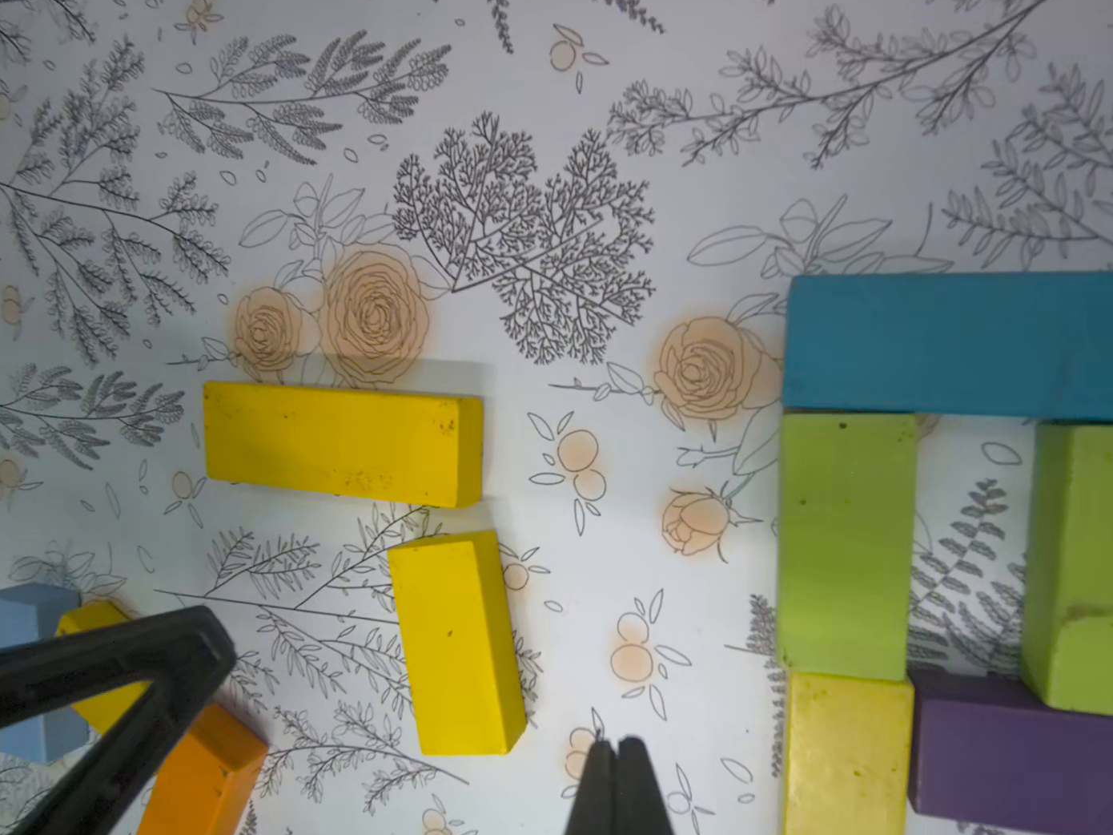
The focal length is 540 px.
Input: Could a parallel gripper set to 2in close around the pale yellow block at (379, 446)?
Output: Yes
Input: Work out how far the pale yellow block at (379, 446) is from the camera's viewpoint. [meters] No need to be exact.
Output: Roughly 0.16m
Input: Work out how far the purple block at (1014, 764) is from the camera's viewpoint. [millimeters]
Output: Roughly 125mm
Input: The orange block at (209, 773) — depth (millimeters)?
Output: Roughly 185mm
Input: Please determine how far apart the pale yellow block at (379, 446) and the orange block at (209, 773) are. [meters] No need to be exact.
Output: Roughly 0.13m
